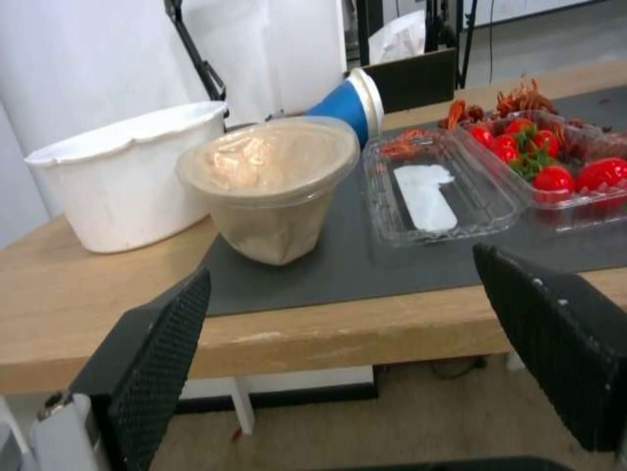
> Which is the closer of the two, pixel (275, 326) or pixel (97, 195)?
Pixel (275, 326).
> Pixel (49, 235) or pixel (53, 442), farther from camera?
Pixel (49, 235).
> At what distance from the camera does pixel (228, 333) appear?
About 228 millimeters.
